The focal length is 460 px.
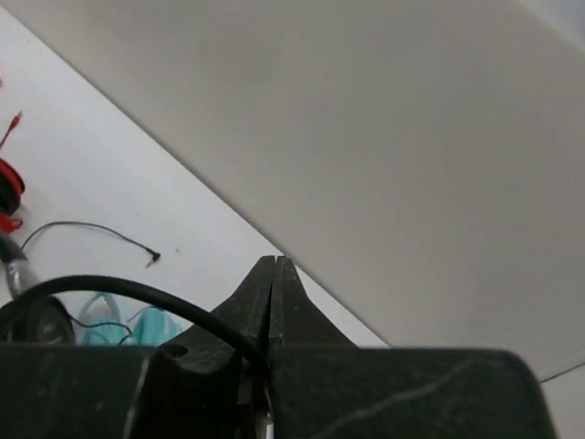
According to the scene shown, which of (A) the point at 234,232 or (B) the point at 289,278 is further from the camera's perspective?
(A) the point at 234,232

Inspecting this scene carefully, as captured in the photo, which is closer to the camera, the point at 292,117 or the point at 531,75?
the point at 531,75

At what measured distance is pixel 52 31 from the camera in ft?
2.531

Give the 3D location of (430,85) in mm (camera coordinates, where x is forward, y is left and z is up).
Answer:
(546, -167, 163)

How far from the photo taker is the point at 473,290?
0.683 meters

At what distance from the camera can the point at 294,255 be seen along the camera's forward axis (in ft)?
2.652

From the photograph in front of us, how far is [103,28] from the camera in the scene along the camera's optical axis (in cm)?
71.8

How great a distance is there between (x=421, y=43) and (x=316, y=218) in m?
0.318

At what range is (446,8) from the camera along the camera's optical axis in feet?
1.621

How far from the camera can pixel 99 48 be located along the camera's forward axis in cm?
74.5

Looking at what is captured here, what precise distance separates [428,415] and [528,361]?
31.30 inches

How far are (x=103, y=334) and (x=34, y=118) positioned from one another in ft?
1.279

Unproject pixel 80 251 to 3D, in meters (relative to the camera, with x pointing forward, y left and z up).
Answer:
(0.617, 0.288, -0.044)

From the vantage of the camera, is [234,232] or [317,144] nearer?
[317,144]

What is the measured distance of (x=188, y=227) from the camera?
73.7 cm

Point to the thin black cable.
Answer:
(121, 286)

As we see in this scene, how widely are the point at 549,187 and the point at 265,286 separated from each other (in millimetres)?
545

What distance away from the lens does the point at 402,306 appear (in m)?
0.765
